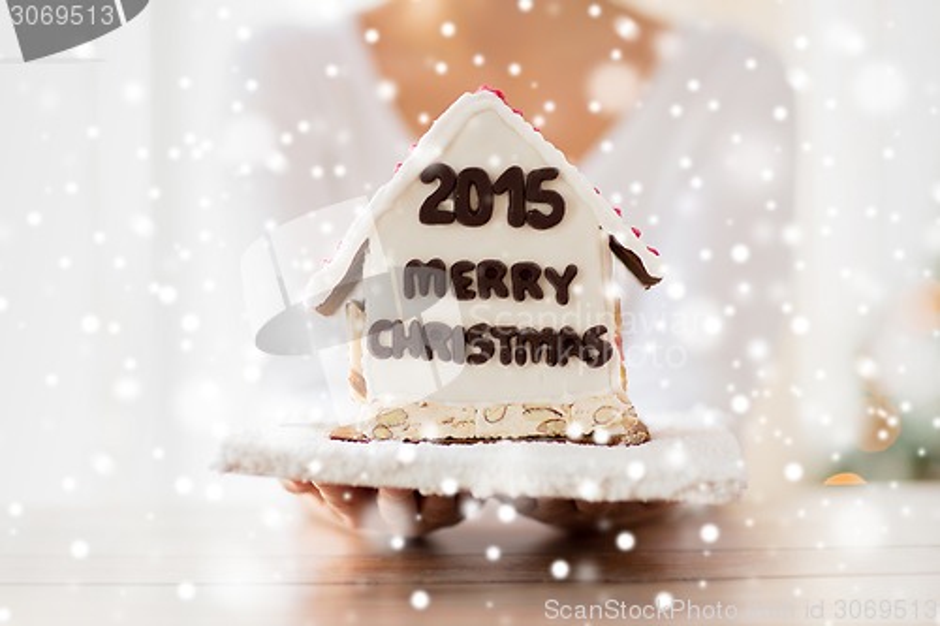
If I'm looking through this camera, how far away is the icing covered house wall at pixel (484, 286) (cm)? 83.1 centimeters
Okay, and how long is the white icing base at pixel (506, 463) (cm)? 24.5 centimeters
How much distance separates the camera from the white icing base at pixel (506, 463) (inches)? 29.1 inches
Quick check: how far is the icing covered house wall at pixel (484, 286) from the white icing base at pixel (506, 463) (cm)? 12.6 centimeters
